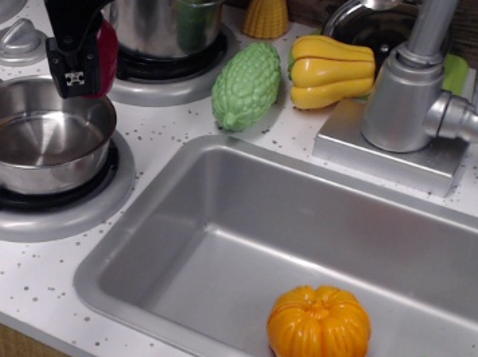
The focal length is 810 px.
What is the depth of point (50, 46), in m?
0.460
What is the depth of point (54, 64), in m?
0.462
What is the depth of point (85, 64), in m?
0.465
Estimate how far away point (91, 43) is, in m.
0.457
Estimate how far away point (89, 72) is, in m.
0.471
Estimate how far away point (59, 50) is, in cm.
43.8
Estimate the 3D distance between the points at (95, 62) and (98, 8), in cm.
3.0
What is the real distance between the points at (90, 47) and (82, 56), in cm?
0.7
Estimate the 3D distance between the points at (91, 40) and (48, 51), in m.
0.025
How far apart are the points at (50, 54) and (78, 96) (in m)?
0.049
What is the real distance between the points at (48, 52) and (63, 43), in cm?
2.1
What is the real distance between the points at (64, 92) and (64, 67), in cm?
2.5
